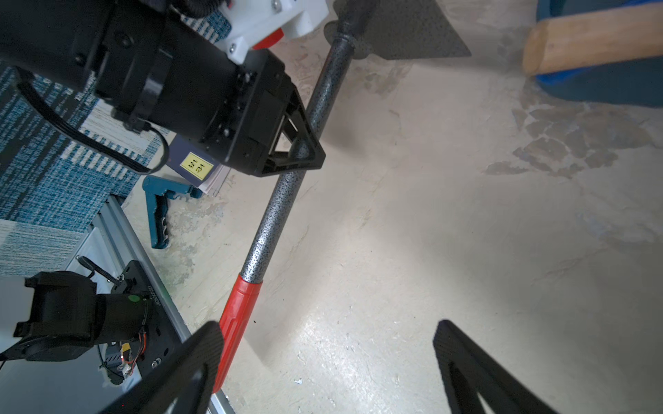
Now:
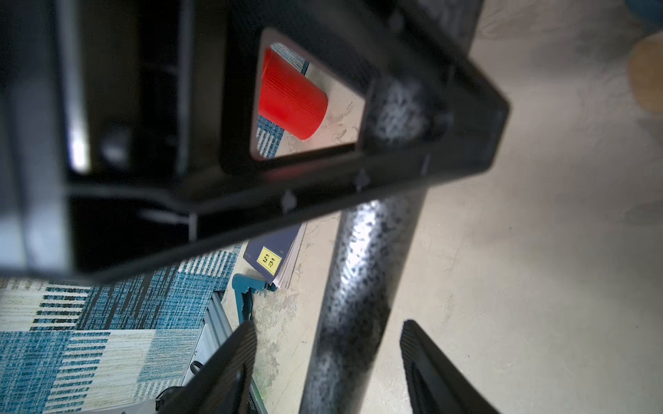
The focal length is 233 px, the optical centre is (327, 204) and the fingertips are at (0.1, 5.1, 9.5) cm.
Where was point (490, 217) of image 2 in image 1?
[413, 158]
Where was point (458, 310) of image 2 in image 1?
[371, 220]
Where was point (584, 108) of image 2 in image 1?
[489, 93]
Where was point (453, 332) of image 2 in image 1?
[365, 235]
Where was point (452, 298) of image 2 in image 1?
[369, 212]
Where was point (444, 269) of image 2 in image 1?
[368, 191]
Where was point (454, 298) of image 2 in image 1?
[371, 212]
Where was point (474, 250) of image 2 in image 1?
[395, 179]
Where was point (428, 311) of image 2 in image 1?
[349, 220]
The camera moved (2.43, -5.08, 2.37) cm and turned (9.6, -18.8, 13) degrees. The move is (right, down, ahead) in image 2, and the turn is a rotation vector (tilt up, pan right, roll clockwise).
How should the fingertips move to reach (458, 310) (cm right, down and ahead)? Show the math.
Match in image 1: (371, 220)
Lens distortion: small, but non-square pixels can throw off triangulation
Estimated depth ≈ 21.1 cm
Right of the camera ≈ 11.8 cm
Down from the camera ≈ 8.9 cm
From the fingertips = (right, down, depth) - fingertips = (11.8, 8.9, 21.1) - (0.1, 5.1, 9.5) = (11.7, 3.8, 11.6) cm
Would the fingertips close on that exact spot? no
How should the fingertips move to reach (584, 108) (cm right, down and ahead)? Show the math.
Match in image 1: (489, 93)
Lens distortion: small
Corrected for the turn = (489, 93) rotated by (-9.6, 18.8, -13) degrees = (579, 61)
Parallax in y = 61 - 108 = -47 px
Pixels from centre = 61 - 204 = -143 px
Depth = (focal length · move down - pixels from centre · move ahead) / parallax = (233 · (-5.08) - (-143) · 2.37) / (-47) = (-1183.64 - (-338.91)) / (-47) = -844.73 / (-47) = 18.0 cm
Right of the camera ≈ 19.9 cm
Down from the camera ≈ -6.9 cm
From the fingertips = (right, down, depth) - fingertips = (19.9, -6.9, 18.0) - (0.1, 5.1, 9.5) = (19.8, -12.0, 8.5) cm
Would the fingertips close on that exact spot? no
